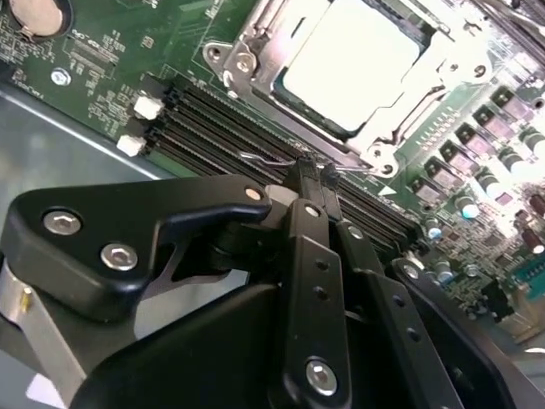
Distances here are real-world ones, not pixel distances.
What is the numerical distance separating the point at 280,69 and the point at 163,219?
0.096m

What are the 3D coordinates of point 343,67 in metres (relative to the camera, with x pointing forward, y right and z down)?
(0.156, 0.028, -0.054)

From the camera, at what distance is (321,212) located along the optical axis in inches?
4.75

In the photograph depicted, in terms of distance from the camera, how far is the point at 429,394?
0.221 ft

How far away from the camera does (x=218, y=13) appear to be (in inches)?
6.16

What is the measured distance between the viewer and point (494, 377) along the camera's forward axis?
85 millimetres

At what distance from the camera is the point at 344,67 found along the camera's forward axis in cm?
15.6

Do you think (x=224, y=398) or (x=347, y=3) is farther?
(x=347, y=3)

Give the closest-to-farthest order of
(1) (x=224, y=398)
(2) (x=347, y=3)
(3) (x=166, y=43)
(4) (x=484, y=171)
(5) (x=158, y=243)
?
(1) (x=224, y=398) < (5) (x=158, y=243) < (2) (x=347, y=3) < (3) (x=166, y=43) < (4) (x=484, y=171)

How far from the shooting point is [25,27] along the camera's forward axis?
160 millimetres

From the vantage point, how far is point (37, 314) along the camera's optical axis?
0.070 meters

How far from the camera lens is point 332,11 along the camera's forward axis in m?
0.145

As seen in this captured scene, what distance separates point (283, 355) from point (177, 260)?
0.044 meters

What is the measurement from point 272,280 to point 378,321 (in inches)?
1.04

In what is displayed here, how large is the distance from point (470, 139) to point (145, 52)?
14.3 cm

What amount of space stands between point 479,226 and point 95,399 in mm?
201

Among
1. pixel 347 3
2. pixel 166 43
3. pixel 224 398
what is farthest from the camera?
pixel 166 43

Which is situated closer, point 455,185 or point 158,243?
point 158,243

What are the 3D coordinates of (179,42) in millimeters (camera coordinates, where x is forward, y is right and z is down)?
(164, -38, -66)

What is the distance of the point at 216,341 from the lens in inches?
2.70

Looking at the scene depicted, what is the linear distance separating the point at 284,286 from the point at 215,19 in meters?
0.119

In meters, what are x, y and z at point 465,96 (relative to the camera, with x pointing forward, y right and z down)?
(0.167, 0.082, -0.046)
